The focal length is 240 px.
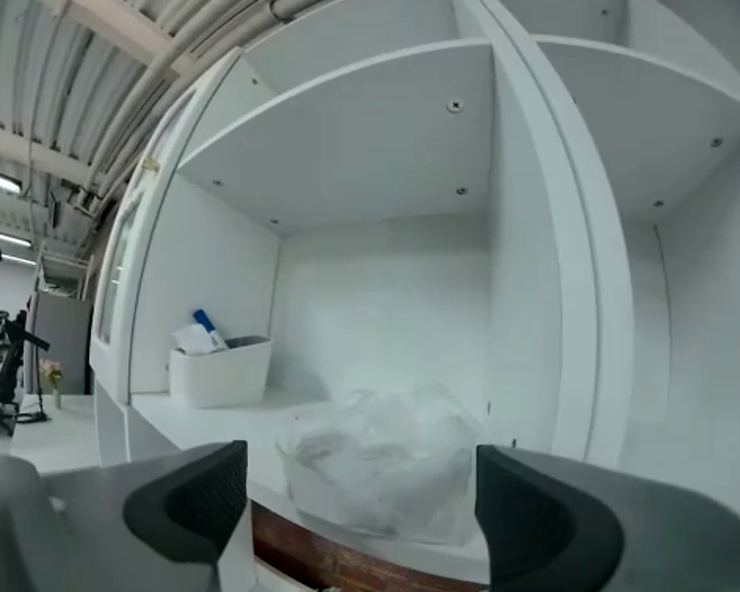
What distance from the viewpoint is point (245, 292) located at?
0.38 m

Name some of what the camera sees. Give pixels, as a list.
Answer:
- pack [383,464]

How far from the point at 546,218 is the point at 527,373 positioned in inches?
3.22

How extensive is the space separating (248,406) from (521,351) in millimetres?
292

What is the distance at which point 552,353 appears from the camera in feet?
0.28

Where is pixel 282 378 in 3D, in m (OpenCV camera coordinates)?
(-0.158, 0.147, 0.393)

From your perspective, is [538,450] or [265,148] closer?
[538,450]

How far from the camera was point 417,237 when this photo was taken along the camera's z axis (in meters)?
0.36

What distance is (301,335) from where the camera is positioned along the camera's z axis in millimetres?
397

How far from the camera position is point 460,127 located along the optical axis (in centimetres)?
20.3

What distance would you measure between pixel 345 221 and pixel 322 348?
0.22 m

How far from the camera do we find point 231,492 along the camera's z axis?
0.179 ft

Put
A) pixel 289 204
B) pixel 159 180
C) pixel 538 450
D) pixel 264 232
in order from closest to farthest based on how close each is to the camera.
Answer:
pixel 538 450 → pixel 159 180 → pixel 289 204 → pixel 264 232

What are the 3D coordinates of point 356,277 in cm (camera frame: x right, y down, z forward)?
(-2.1, -3.0, 38.4)

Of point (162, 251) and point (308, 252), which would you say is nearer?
point (162, 251)

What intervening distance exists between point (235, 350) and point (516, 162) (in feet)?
1.05

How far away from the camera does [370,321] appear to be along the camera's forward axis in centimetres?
35.8

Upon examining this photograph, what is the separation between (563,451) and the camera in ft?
0.21
